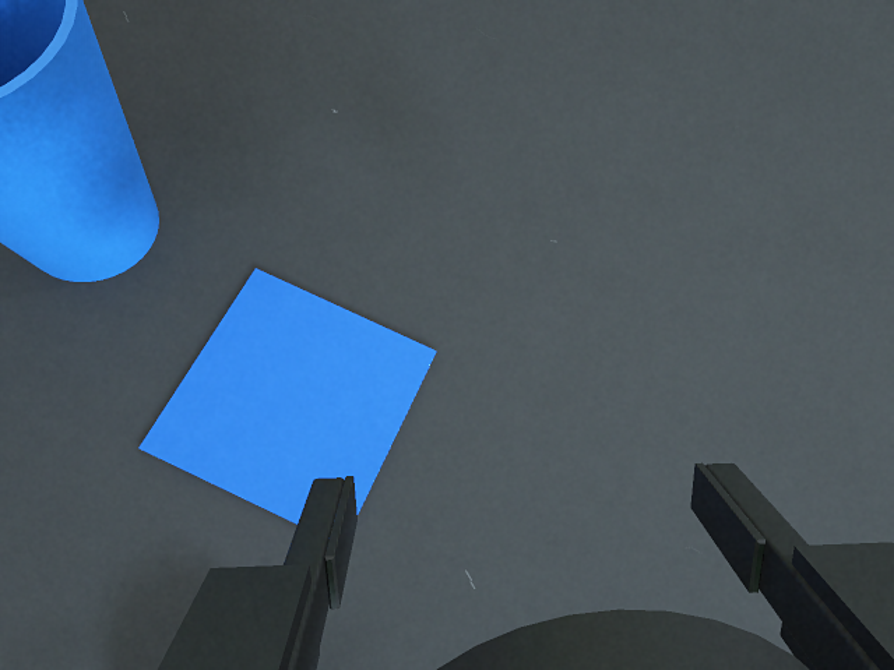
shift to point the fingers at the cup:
0.130 meters to the left, 0.078 meters up
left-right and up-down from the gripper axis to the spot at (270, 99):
0.099 meters to the left, 0.098 meters up
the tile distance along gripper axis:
0.094 meters
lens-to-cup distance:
0.184 meters
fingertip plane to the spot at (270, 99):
0.186 meters
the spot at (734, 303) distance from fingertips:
0.182 meters
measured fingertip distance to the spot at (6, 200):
0.174 meters
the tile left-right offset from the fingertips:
0.078 meters to the left
